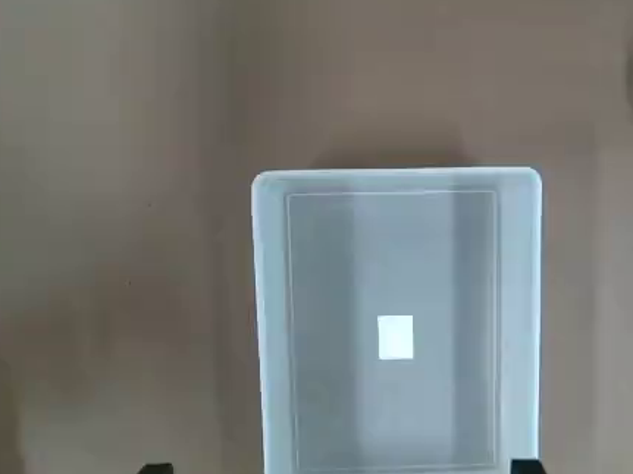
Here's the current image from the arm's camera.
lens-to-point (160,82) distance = 578 mm
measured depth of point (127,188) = 587 mm
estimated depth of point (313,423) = 585 mm
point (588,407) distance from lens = 556 mm
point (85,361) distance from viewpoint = 601 mm
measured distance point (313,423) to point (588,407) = 287 mm
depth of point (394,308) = 571 mm
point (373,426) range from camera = 579 mm
